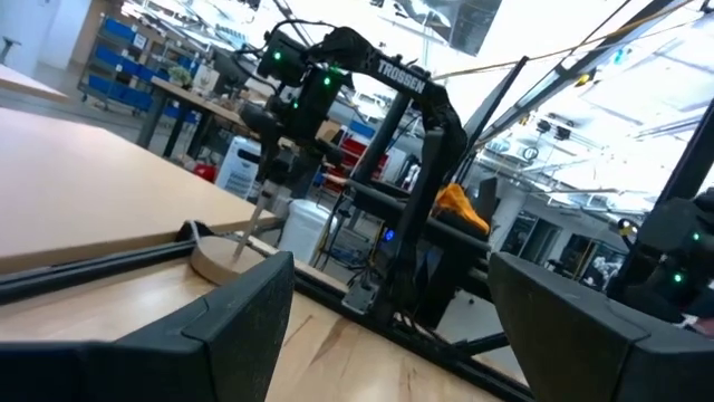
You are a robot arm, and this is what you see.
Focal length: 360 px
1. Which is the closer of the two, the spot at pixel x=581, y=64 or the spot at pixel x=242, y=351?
the spot at pixel x=242, y=351
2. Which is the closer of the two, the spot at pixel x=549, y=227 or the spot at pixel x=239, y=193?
the spot at pixel x=239, y=193
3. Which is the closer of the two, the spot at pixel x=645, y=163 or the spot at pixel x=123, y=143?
the spot at pixel x=123, y=143
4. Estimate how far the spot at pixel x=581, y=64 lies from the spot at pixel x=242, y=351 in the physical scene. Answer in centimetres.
approx. 324 centimeters
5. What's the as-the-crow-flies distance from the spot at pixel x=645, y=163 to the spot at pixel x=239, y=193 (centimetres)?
approx. 547 centimeters
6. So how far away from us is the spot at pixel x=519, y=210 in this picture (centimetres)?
approx. 536 centimeters
